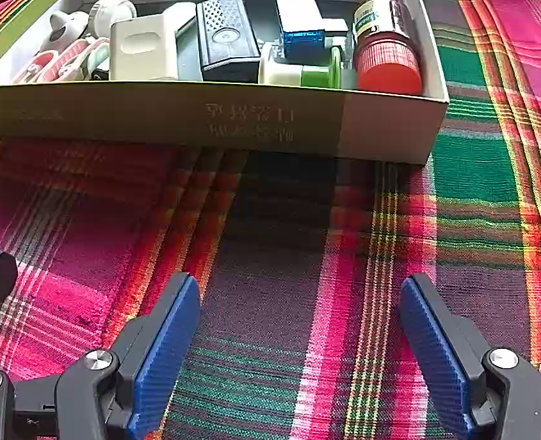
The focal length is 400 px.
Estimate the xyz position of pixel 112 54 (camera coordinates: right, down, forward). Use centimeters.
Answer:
(-7.5, -7.5, 16.2)

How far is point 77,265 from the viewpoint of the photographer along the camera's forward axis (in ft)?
0.45

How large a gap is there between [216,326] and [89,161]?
97 mm

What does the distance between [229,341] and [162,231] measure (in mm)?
49

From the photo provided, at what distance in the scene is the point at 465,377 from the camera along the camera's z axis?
69 millimetres

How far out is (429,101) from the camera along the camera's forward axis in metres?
0.12

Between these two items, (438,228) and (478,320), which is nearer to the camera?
(478,320)

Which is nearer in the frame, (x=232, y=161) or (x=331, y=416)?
(x=331, y=416)

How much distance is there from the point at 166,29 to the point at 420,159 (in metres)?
0.13

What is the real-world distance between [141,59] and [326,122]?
0.09m

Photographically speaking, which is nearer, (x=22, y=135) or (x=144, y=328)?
(x=144, y=328)

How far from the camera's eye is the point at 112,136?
0.542 feet

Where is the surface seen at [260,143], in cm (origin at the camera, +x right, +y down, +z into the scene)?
(-0.4, -3.0, 15.6)

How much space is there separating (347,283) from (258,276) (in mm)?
30

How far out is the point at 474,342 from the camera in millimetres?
79

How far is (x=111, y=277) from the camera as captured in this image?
0.442 feet

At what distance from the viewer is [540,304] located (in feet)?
0.38

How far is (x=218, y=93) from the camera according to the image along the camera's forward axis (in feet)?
0.45

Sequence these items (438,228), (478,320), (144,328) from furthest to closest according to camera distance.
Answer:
1. (438,228)
2. (478,320)
3. (144,328)

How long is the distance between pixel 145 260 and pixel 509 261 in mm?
134

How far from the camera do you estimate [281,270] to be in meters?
0.13

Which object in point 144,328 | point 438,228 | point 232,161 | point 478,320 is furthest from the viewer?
point 232,161

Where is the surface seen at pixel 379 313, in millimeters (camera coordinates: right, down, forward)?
(35, 31, 123)
